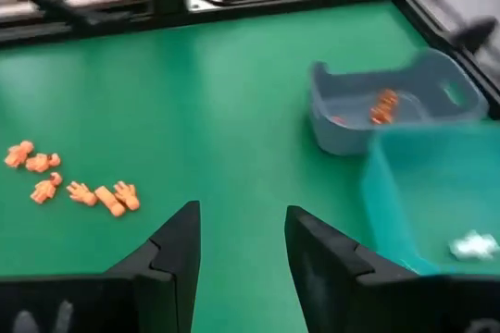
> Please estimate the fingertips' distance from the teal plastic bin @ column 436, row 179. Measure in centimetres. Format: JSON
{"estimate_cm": 29.1}
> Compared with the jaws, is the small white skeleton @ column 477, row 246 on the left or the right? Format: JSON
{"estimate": "right"}
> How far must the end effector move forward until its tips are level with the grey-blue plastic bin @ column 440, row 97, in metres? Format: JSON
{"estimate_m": 0.246}
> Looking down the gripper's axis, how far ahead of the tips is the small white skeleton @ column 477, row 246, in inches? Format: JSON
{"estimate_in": 4.8}
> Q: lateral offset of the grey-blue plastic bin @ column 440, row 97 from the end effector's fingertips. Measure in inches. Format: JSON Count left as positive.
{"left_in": -9.6}
